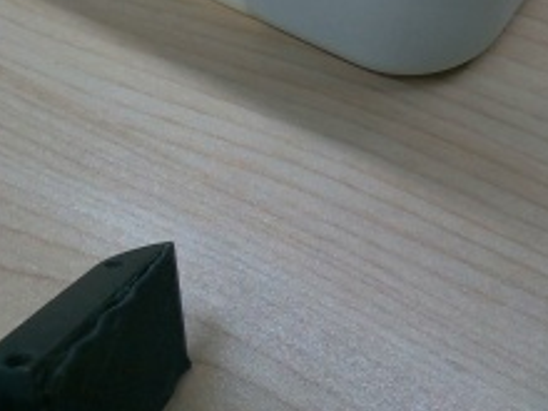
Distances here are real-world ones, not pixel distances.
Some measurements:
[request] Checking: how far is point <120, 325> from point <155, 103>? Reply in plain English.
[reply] Measured point to point, point <120, 325> and point <155, 103> are 75 millimetres apart.
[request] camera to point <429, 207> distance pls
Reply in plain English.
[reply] The image puts point <429, 207> at a depth of 109 millimetres.
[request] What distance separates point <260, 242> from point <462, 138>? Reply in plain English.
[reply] The 3D distance between point <260, 242> and point <462, 138> comes to 50 millimetres.
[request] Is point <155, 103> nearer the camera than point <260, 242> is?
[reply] No.
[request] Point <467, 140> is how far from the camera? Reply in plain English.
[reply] The camera sees point <467, 140> at a depth of 116 millimetres.
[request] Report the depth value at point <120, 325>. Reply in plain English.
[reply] In this image, the depth of point <120, 325> is roughly 72 millimetres.
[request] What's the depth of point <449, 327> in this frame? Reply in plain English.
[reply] From the viewpoint of this photo, point <449, 327> is 95 millimetres away.
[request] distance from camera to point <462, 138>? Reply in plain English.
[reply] Seen from the camera, point <462, 138> lies at a depth of 117 millimetres.
